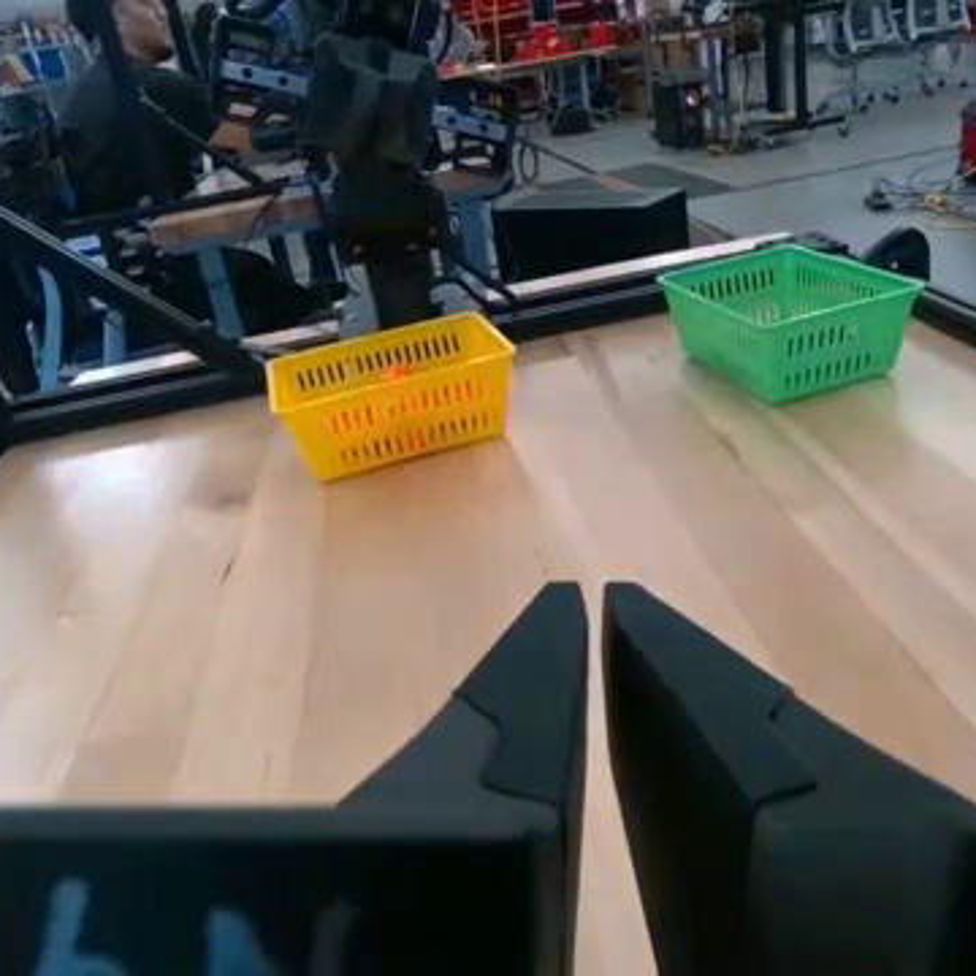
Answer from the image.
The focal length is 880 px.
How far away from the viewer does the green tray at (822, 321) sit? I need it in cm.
approximately 52.0 cm
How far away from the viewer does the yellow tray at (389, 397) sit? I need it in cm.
approximately 52.8 cm
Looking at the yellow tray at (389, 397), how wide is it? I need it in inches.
approximately 5.4 in
